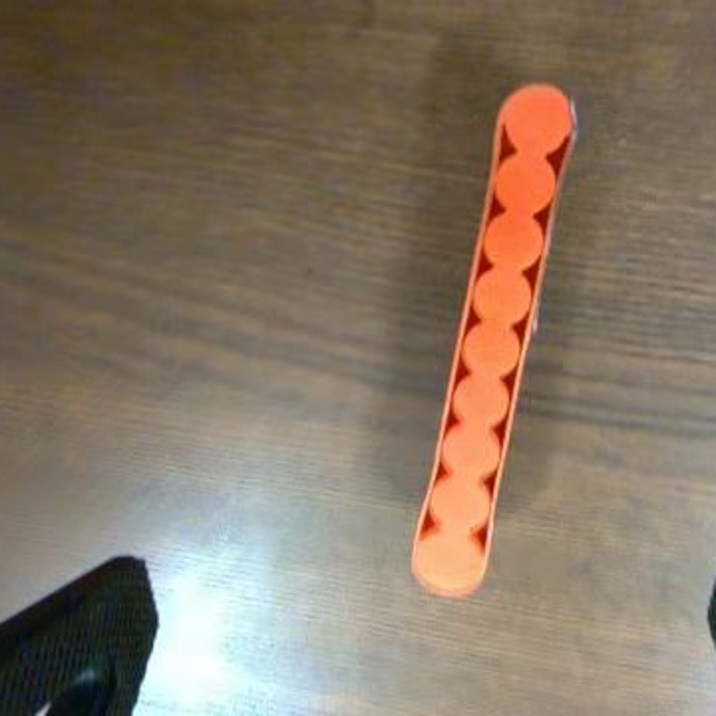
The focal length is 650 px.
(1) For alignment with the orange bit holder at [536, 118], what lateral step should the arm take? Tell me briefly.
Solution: For the orange bit holder: 2.1 centimetres to the right.
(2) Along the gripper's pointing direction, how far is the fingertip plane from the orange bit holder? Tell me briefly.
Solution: Roughly 7.4 centimetres ahead of the tips.
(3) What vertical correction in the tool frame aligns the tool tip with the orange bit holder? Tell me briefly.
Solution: Nudge it 5.8 centimetres up.
